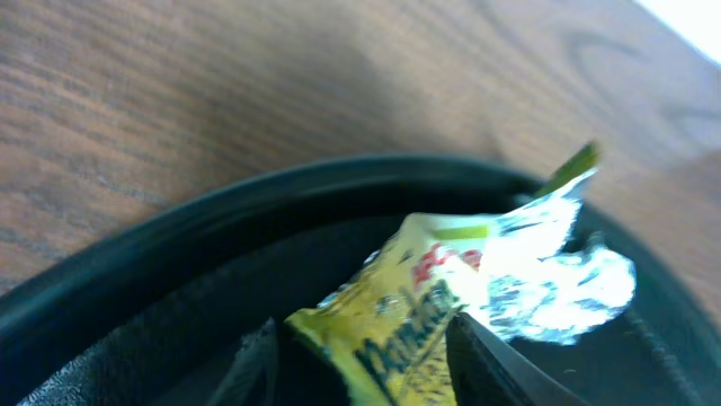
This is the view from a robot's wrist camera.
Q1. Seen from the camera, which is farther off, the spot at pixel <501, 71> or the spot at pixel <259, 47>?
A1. The spot at pixel <501, 71>

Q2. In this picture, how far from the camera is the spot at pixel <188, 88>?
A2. Around 4.6 inches

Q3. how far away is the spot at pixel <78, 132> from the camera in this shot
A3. Around 3.9 inches

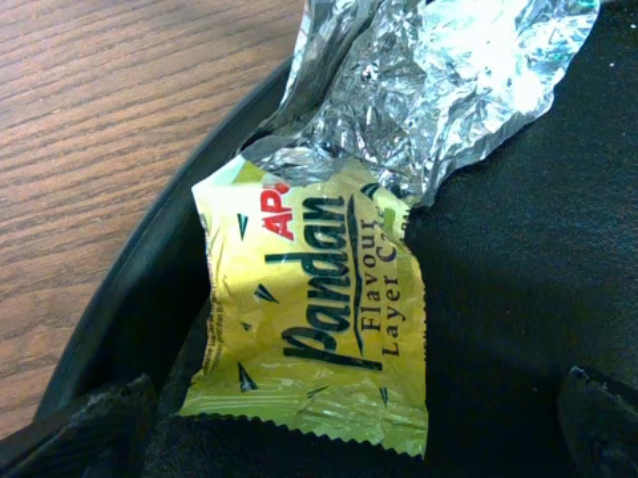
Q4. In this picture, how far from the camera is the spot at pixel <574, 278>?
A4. Around 3.9 inches

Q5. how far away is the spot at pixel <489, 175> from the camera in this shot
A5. Around 4.4 inches

